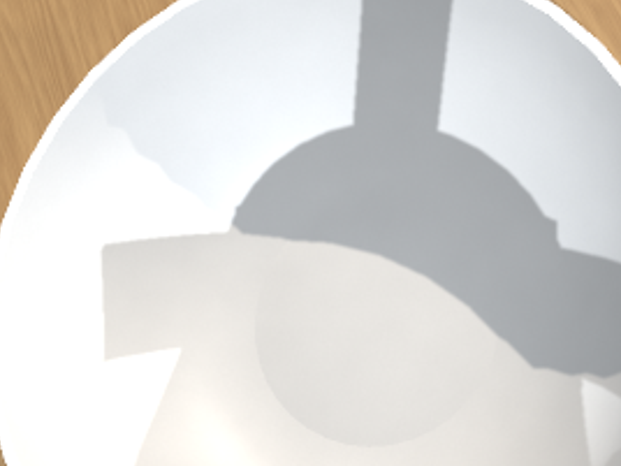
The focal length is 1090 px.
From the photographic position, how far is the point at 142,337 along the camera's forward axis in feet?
1.043

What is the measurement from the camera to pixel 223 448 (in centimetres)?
31.0

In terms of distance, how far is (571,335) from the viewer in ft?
0.942

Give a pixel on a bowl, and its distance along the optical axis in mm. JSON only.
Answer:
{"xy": [339, 272], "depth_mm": 321}

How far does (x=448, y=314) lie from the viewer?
308 mm

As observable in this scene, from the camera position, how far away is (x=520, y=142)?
299mm

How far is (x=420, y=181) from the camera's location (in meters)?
0.319
